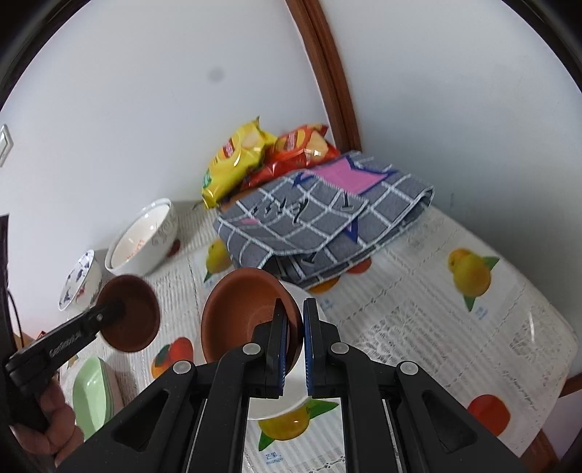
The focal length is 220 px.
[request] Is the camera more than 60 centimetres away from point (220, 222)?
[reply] No.
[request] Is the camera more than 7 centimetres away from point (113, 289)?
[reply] Yes.
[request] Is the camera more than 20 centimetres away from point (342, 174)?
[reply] Yes.
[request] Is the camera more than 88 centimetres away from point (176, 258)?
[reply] No.
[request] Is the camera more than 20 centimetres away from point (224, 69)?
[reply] Yes.
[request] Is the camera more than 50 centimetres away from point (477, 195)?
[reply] No.
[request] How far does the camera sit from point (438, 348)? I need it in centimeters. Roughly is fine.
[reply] 16
